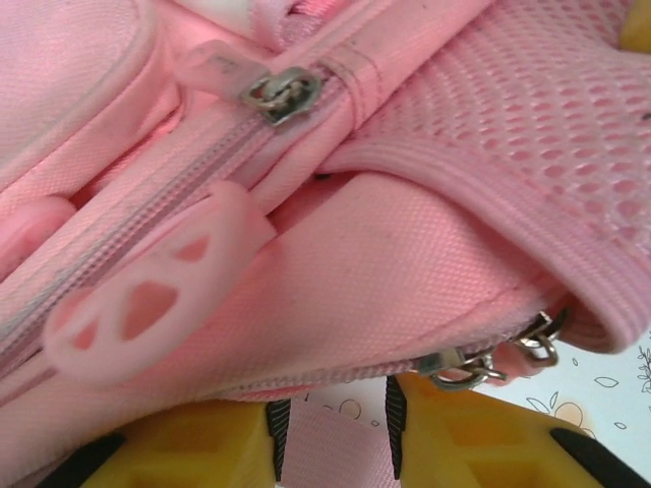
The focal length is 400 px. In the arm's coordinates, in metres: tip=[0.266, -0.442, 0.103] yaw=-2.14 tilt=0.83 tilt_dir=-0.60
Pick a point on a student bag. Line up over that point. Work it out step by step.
Student bag: at (387, 275)
Where the gripper would land: (336, 389)
Error right in the image ~ 0.006 m
Error up in the image ~ 0.015 m
Image right, in the arm's axes = (cos(yaw), sin(yaw)) = (cos(-2.14), sin(-2.14)) = (-0.539, -0.842)
Image up, in the arm's axes = (-sin(yaw), cos(yaw)) = (0.842, -0.539)
Move = error right * image right + error up * image up = 0.006 * (-0.539, -0.842) + 0.015 * (0.842, -0.539) = (0.009, -0.013) m
New position = tip + move = (0.266, -0.442) + (0.009, -0.013) = (0.275, -0.455) m
Length of the move = sqrt(0.009**2 + (-0.013)**2) = 0.016 m
Already lined up (within 0.02 m)? 0.016 < 0.02, so yes
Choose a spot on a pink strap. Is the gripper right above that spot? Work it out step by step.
Pink strap: at (331, 452)
Where the gripper would land: (336, 389)
Error right in the image ~ 0.000 m
Error up in the image ~ -0.022 m
Image right, in the arm's axes = (cos(yaw), sin(yaw)) = (cos(-2.14), sin(-2.14)) = (-0.539, -0.842)
Image up, in the arm's axes = (-sin(yaw), cos(yaw)) = (0.842, -0.539)
Move = error right * image right + error up * image up = 0.000 * (-0.539, -0.842) + (-0.022) * (0.842, -0.539) = (-0.019, 0.012) m
New position = tip + move = (0.266, -0.442) + (-0.019, 0.012) = (0.247, -0.430) m
Length of the move = sqrt((-0.019)**2 + 0.012**2) = 0.022 m
Lined up (within 0.02 m)? 0.022 >= 0.02, so no
